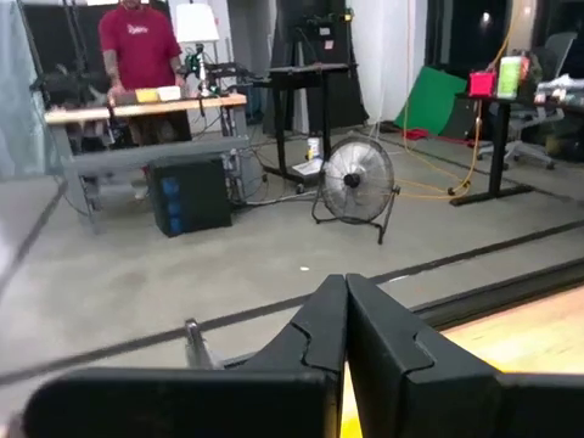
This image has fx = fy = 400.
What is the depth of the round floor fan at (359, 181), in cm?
240.9
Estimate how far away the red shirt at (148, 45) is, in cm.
248.5
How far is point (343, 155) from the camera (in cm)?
234.1
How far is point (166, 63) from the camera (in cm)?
262.2
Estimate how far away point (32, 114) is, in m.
3.651
